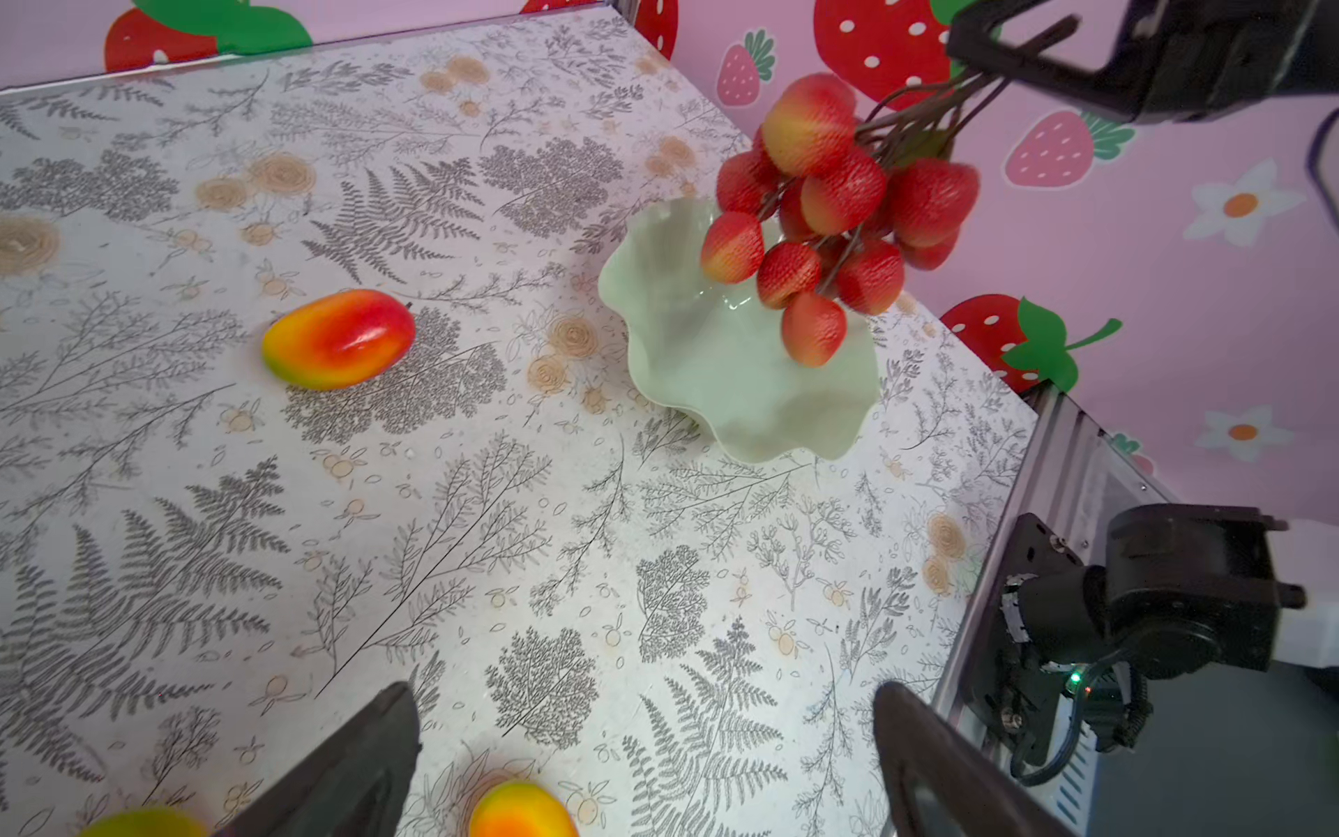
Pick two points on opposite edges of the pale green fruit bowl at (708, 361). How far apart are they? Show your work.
Physical span ≈ 21.1 cm
Edge pixels: (616, 250), (856, 436)
Span in the image = √((856 - 616)² + (436 - 250)²) = 304 px
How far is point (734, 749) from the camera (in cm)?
28.0
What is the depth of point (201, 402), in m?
0.27
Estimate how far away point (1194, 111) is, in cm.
15.5
